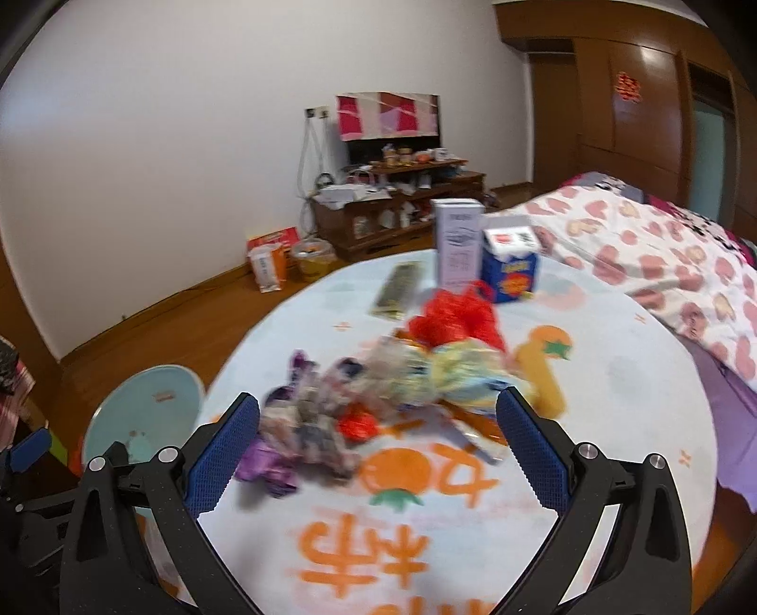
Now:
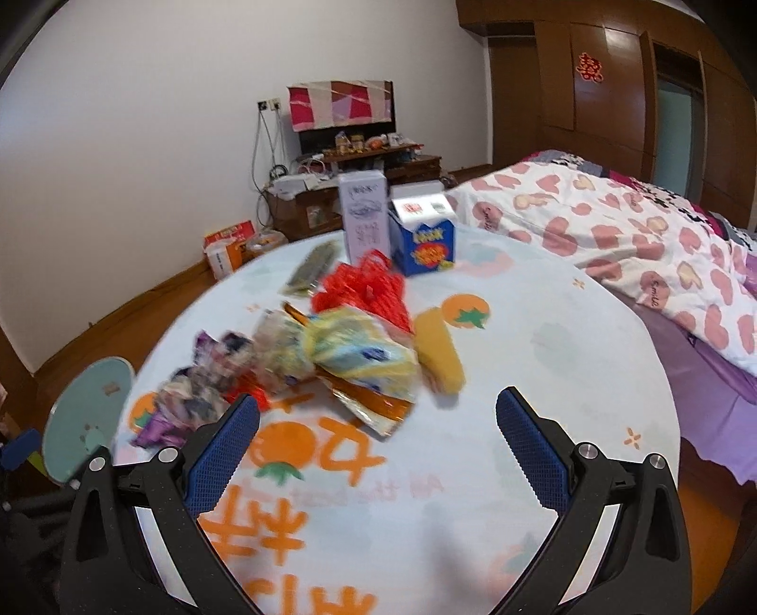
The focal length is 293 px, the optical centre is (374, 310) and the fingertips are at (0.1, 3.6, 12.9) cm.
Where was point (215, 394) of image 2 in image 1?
[332, 423]
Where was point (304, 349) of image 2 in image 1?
[431, 379]
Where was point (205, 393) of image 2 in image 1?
[321, 422]
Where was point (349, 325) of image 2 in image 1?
[471, 356]
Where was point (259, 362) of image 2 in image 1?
[371, 388]
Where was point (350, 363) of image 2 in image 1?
[474, 394]
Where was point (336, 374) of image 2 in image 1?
[457, 403]
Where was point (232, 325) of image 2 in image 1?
[328, 344]
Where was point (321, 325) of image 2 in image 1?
[449, 356]
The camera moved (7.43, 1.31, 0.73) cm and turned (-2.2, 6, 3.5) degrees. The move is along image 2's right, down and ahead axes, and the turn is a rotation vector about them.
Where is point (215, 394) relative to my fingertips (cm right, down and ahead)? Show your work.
Match in image 1: (332, 423)
Lens distortion: too large to triangulate
Depth ≈ 19.3 cm
Right of the camera ≈ -12.1 cm
Down from the camera ≈ 6.4 cm
From the fingertips = (right, down, depth) − fingertips = (-12.1, 6.4, 19.3) − (0.1, 3.6, 12.9) = (-12.2, 2.8, 6.4) cm
Is that point where the fingertips would close? no
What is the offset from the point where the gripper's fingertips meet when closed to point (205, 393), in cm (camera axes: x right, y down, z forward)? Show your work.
Match in image 1: (321, 422)
Lens distortion: too large to triangulate
Depth ≈ 18.9 cm
Right of the camera ≈ -12.8 cm
Down from the camera ≈ 6.3 cm
From the fingertips = (right, down, depth) − fingertips = (-12.8, 6.3, 18.9) − (0.1, 3.6, 12.9) = (-12.9, 2.7, 6.0) cm
Is that point where the fingertips would close? no
